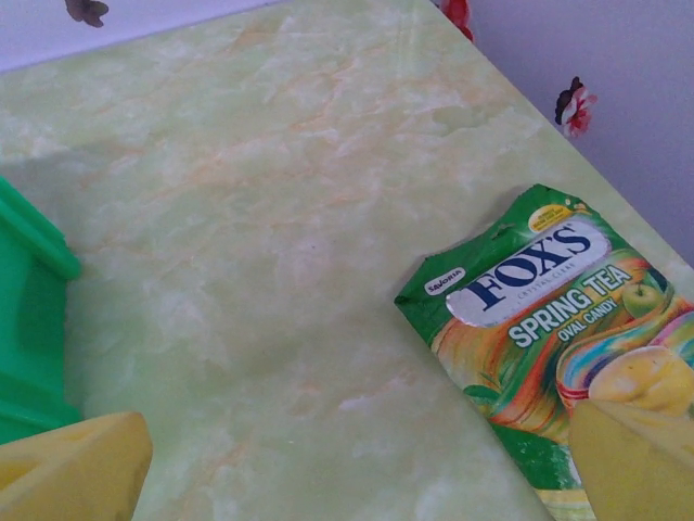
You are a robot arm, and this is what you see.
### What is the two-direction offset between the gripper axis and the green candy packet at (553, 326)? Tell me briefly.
Go 94 mm to the right and 38 mm down.

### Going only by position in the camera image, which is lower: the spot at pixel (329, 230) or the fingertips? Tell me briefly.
The fingertips are lower in the camera image.

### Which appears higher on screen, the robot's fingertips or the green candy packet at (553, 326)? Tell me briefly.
In the image, the green candy packet at (553, 326) appears higher than the robot's fingertips.

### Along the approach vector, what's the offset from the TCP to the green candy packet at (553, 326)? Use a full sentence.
Depth-wise, along the approach, the green candy packet at (553, 326) lies in front of the fingers by 97 mm.

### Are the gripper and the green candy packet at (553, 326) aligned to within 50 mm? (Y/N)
N

